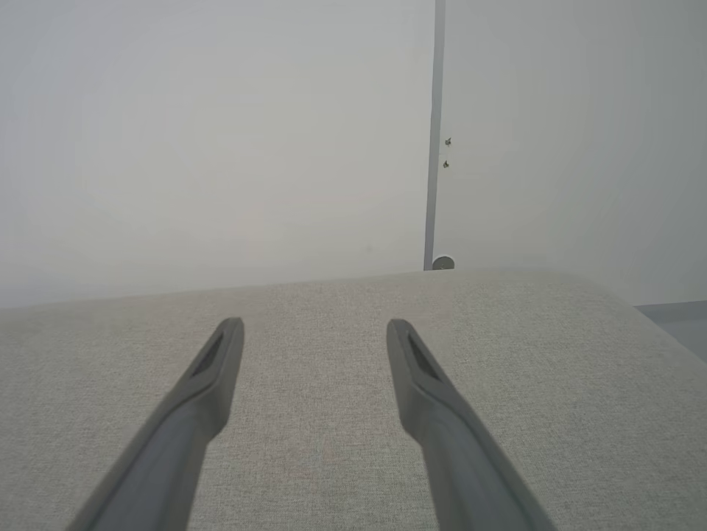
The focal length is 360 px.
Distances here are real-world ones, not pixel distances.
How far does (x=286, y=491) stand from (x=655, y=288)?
90.8 centimetres

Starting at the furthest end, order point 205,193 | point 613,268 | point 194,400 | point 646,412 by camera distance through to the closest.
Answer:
1. point 613,268
2. point 205,193
3. point 646,412
4. point 194,400

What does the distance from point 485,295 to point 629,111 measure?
47.8 cm

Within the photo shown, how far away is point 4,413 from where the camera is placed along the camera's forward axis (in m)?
0.272

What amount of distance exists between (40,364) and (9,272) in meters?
0.447

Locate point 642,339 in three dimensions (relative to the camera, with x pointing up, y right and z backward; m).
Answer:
(-0.069, 0.268, -0.365)

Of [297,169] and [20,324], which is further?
[297,169]

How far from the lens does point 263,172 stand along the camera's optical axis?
23.09 inches

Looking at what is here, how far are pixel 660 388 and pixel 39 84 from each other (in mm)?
814

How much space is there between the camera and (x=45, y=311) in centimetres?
44.3

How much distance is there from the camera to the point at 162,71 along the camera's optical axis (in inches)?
19.57

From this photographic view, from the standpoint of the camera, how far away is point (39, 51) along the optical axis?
45.9 centimetres

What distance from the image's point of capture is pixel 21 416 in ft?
0.883

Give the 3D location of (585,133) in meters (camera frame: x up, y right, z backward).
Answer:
(0.223, 0.391, -0.657)

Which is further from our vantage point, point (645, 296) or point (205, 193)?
point (645, 296)

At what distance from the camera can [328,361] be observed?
323mm

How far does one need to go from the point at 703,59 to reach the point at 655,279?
41.4cm

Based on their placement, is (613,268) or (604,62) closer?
(604,62)

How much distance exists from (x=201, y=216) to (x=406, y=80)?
15.49 inches

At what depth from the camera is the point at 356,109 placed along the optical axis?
0.561 m

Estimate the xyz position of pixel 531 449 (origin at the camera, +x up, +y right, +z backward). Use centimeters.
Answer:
(-12.1, 11.7, -25.3)

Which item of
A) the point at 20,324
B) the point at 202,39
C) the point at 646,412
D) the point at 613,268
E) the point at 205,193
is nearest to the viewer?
the point at 646,412

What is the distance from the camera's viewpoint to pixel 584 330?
373 mm
